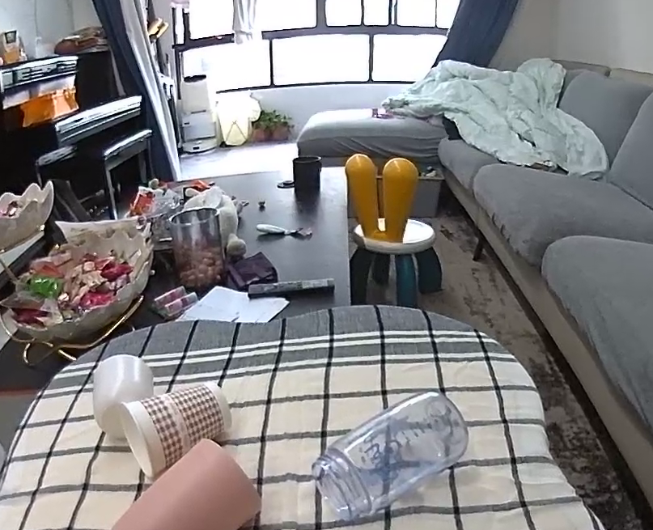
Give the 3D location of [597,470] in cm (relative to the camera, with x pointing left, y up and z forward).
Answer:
(-62.2, -44.3, 94.5)

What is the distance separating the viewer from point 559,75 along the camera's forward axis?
244.6 centimetres

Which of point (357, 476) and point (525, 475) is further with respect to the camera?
point (525, 475)

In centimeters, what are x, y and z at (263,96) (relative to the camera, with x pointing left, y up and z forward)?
(64.2, 170.6, 477.6)

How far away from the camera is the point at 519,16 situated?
3003 millimetres

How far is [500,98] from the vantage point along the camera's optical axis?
2402 mm

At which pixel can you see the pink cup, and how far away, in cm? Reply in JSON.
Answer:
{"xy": [188, 503], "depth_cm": 32.2}

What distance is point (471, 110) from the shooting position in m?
2.336

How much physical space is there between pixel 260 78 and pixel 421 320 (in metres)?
4.590

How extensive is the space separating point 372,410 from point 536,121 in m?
2.008

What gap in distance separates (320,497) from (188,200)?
98.8 cm

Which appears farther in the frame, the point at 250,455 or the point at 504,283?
the point at 504,283

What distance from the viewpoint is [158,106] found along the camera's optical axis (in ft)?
10.822

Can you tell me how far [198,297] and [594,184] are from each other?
1.495 m

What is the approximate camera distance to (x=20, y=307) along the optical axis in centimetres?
74.9

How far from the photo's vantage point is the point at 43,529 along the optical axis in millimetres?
358

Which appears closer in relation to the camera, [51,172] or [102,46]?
[51,172]

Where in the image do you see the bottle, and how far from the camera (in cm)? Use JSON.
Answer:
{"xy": [395, 455], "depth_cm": 35.7}

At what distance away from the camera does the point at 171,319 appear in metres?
0.858
